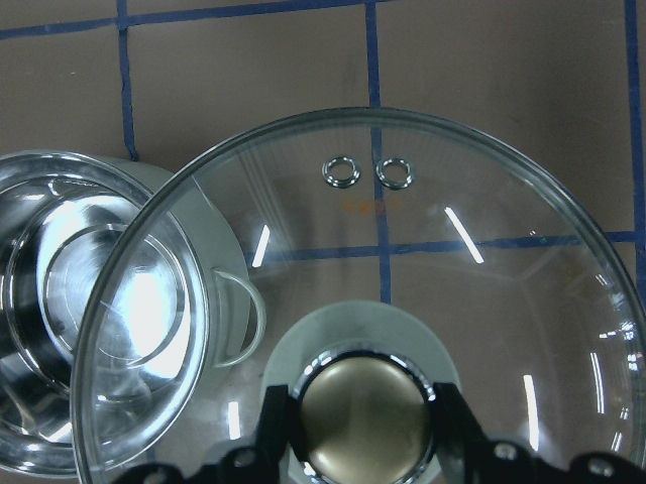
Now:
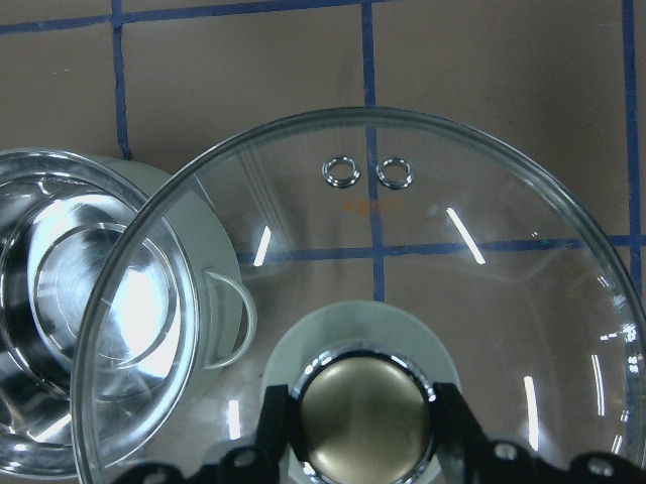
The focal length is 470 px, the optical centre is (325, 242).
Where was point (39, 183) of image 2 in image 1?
[49, 184]
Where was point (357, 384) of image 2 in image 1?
moved
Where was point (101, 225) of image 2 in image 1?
[109, 226]
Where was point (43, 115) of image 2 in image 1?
[50, 118]
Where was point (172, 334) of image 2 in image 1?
[181, 333]
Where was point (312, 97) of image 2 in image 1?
[317, 97]
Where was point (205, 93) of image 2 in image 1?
[211, 94]
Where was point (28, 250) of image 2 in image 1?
[37, 251]
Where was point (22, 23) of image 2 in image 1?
[29, 27]
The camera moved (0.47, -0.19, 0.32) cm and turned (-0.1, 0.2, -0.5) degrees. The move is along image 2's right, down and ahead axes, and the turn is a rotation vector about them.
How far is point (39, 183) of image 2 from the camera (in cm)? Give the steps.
In image 1: (49, 184)
Lens distortion: small
Corrected for the turn = (49, 184) rotated by (0.1, -0.2, 0.5) degrees = (47, 181)
Shift in x = 47 - 39 = 8 px, too small to triangulate
Depth by eye ~ 36.1 cm
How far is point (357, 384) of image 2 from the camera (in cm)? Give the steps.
In image 1: it moved, so can't triangulate
Depth by eye ~ 14.3 cm
